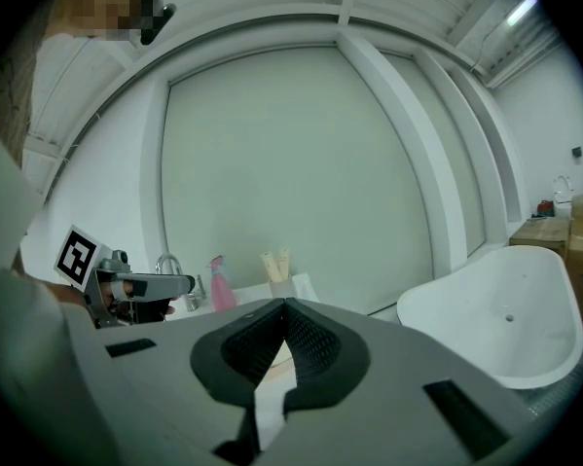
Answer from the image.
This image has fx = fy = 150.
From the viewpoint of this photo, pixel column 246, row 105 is 76.9 cm away.
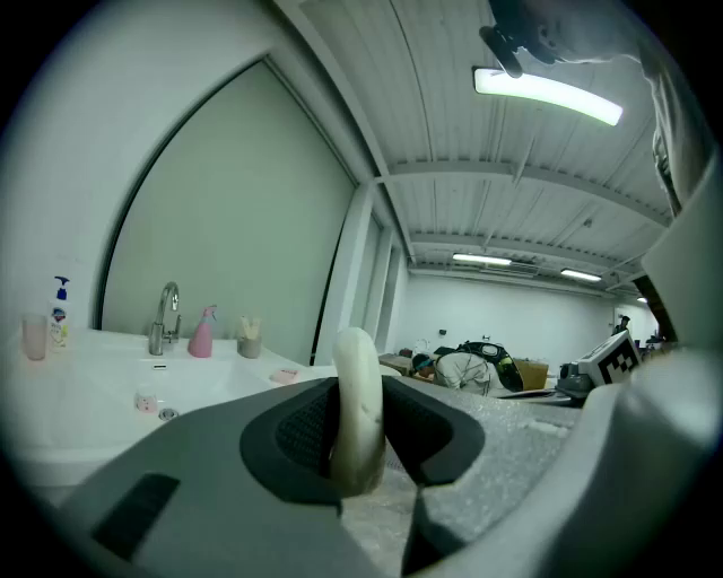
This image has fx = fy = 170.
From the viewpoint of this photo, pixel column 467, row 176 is 158.7 cm away.
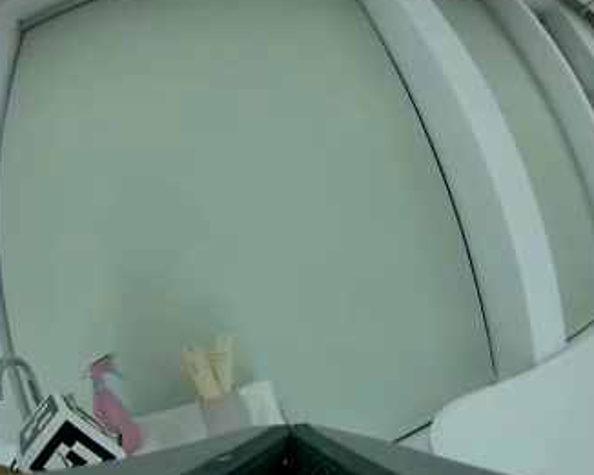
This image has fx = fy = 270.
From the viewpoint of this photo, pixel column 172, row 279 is 73.8 cm away.
